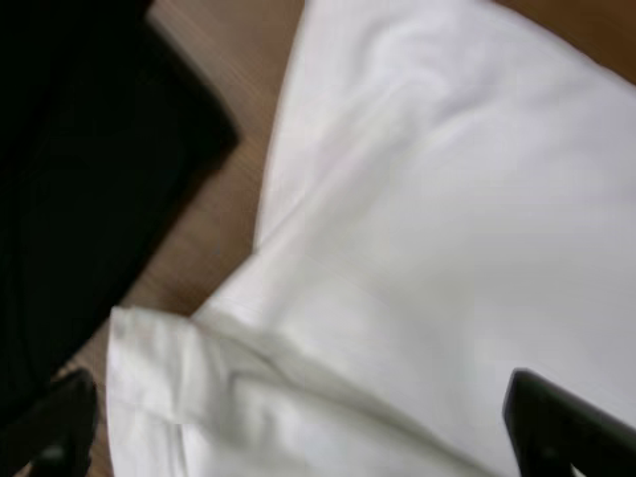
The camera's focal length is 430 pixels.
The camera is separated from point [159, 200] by 0.193m.
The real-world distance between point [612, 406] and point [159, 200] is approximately 0.250m.
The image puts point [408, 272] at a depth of 0.214m.
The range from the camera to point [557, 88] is 0.221m.
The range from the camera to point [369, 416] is 0.213m.
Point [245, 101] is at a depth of 0.206m.
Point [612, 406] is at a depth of 0.225m.
